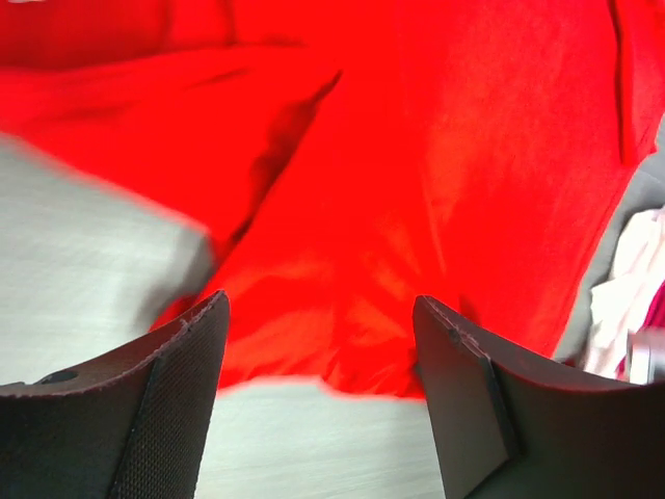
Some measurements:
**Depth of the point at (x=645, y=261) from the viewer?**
45.1 cm

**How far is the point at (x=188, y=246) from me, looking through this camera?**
23.9 cm

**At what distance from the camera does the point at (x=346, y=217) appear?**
27.7 cm

